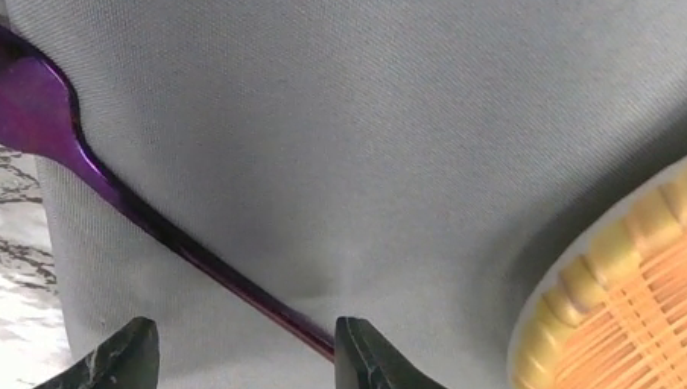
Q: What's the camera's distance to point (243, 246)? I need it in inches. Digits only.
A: 5.8
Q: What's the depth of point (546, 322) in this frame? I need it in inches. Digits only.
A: 5.4
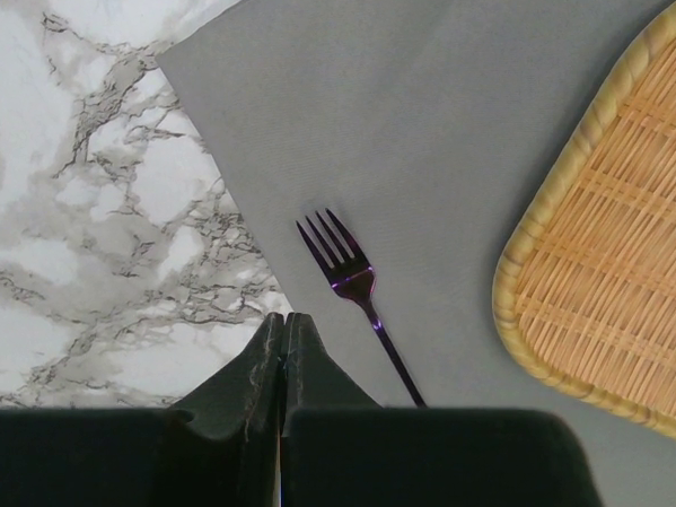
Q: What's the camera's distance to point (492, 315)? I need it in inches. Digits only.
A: 10.4
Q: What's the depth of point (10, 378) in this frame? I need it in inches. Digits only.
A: 12.9
